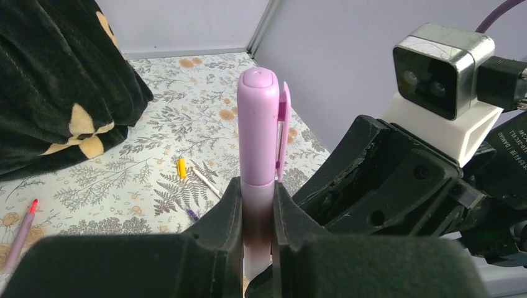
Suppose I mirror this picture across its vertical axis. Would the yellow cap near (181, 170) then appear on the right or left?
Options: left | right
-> right
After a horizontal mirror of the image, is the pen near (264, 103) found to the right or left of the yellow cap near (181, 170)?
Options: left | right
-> left
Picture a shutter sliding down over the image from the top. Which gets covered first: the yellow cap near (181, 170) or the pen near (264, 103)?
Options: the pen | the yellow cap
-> the pen
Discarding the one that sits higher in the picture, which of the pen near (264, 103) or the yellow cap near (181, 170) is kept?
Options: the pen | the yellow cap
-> the yellow cap
